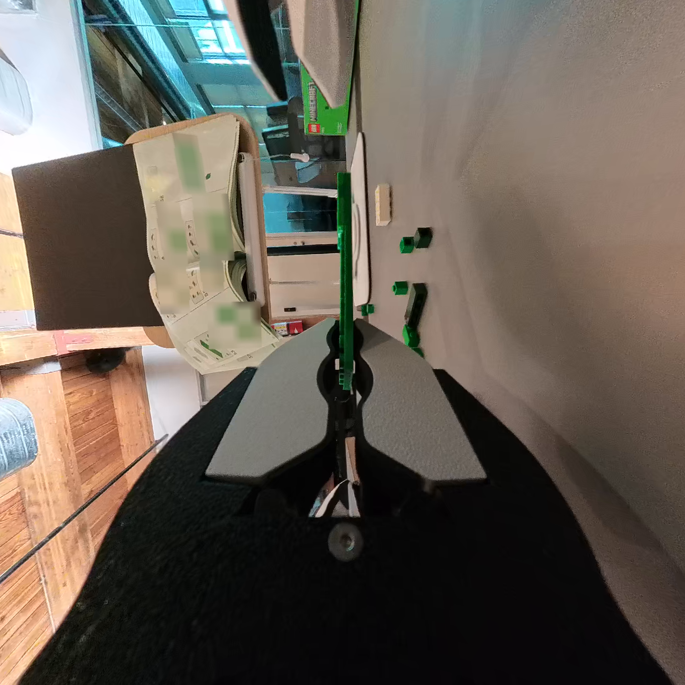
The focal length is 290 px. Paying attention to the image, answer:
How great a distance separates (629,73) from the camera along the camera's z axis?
64 mm

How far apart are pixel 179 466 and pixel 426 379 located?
0.071 metres

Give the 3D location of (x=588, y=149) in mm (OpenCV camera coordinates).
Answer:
(64, -50, 75)

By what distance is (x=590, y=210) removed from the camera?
76 mm

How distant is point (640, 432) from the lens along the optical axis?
0.219 feet

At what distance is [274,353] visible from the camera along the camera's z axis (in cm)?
10.2

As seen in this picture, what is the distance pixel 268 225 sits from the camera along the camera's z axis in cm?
395.8

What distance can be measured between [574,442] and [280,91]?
20.2 centimetres

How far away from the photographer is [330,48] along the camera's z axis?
0.103 metres

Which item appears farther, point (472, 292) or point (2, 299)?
point (2, 299)

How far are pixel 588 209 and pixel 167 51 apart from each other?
651.1cm

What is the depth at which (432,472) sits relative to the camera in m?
0.065

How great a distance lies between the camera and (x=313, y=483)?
7.4 cm

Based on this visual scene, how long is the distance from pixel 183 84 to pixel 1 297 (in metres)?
4.569

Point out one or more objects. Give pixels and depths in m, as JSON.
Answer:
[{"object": "cream brick", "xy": [383, 203], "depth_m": 0.263}, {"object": "long green lego plate", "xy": [344, 259], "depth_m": 0.119}, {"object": "grey table", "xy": [537, 333], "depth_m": 0.096}]

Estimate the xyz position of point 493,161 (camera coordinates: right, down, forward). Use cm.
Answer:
(6.0, -7.2, 11.4)

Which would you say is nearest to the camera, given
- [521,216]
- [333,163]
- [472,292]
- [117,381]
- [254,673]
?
[254,673]

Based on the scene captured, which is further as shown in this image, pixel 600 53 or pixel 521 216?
pixel 521 216
